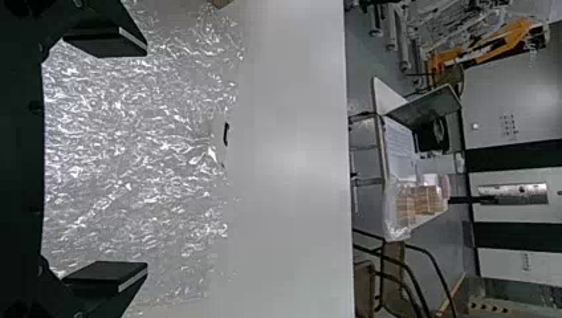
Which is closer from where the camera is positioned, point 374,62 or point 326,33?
point 326,33

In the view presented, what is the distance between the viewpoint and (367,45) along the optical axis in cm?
317.0

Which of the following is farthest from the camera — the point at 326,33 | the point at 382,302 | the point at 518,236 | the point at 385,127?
the point at 518,236

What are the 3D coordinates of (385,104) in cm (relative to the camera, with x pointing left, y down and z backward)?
(-38.8, -20.9, -112.0)

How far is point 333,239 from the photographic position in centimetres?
47.3

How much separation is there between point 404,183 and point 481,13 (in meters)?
3.568

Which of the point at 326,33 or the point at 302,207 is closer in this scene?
the point at 302,207

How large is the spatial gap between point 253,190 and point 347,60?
263.9 cm

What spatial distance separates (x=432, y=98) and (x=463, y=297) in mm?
7839

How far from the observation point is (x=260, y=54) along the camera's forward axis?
15.61 inches

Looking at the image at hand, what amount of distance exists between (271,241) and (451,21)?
528.5 centimetres

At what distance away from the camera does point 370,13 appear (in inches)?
130.74

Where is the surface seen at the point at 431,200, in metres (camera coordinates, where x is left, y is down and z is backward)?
(-0.560, 0.166, -1.101)

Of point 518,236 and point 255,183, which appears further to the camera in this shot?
point 518,236

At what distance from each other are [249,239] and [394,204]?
0.822 m

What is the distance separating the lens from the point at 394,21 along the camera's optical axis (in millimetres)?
3831

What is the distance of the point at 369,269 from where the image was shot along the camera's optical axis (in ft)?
4.882

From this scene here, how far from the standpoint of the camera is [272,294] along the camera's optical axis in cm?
34.8

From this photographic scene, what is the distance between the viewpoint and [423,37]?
4.912 m

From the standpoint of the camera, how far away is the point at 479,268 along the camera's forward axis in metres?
8.866

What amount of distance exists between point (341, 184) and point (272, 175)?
0.185 m

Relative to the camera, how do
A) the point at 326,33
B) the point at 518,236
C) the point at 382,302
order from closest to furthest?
the point at 326,33 → the point at 382,302 → the point at 518,236

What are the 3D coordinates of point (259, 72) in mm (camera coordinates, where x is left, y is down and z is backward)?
(36, -116, -389)
